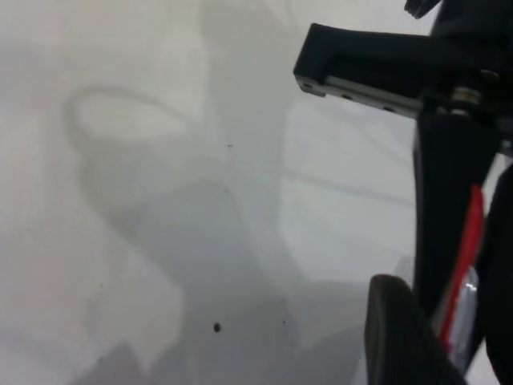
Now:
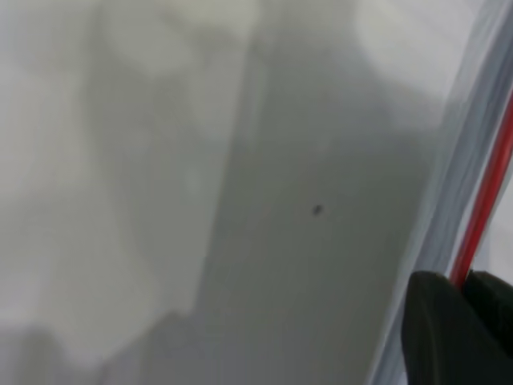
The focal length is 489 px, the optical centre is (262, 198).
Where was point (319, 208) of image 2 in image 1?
[219, 325]
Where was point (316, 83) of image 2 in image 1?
[211, 186]
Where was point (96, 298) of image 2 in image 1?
out of view
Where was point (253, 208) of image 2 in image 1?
[136, 345]
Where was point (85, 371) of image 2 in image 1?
out of view
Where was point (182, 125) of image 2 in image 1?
[46, 264]
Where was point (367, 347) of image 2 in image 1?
out of view
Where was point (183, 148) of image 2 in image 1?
[47, 291]
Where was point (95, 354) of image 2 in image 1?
out of view
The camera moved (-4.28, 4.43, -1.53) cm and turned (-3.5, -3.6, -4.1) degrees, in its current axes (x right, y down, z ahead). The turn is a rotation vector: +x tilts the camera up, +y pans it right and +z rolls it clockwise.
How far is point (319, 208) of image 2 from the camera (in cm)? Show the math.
In image 1: (219, 325)
Lens distortion: small
Corrected for the turn = (219, 325) rotated by (3.5, 3.6, 4.1) degrees = (242, 291)
Parallax in y = 291 - 208 = 83 px
Pixels from centre = 291 - 198 = 93 px
Depth = (focal length × move down - pixels from centre × move ahead) / parallax = (489 × 4.43 - 93 × (-1.53)) / 83 = (2166.27 - (-142.29)) / 83 = 2308.56 / 83 = 27.8 cm
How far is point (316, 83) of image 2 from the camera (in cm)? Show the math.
In image 1: (211, 186)
Lens distortion: small
Corrected for the turn = (211, 186) rotated by (3.5, 3.6, 4.1) degrees = (244, 154)
Parallax in x = 244 - 316 = -72 px
Pixels from centre = 244 - 262 = -18 px
Depth = (focal length × move right - pixels from centre × move ahead) / parallax = (489 × (-4.28) - (-18) × (-1.53)) / (-72) = (-2092.92 - 27.54) / (-72) = -2120.46 / (-72) = 29.5 cm
